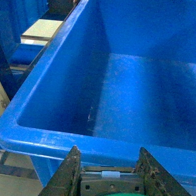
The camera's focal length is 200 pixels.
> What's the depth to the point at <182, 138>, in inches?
The point at <182, 138> sits about 14.9 inches away.
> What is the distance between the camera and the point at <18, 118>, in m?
Its depth is about 0.165 metres.
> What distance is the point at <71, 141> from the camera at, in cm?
14.9 centimetres.
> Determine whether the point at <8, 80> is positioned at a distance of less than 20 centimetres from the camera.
no
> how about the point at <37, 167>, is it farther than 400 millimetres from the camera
no
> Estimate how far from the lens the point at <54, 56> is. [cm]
The depth is 24.5 centimetres.
